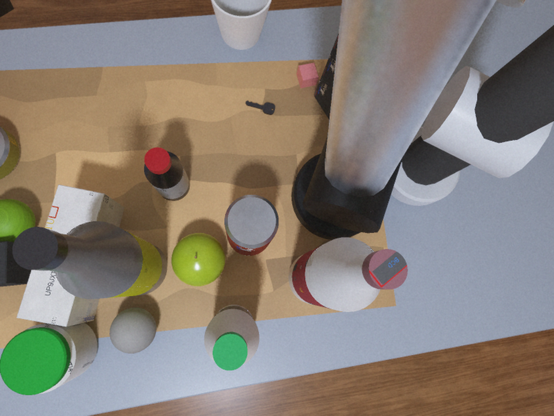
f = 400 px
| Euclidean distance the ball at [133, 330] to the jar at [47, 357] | 9 cm |
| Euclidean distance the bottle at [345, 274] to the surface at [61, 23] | 154 cm |
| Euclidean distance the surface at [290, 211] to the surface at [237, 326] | 25 cm |
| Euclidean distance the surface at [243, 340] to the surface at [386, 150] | 20 cm |
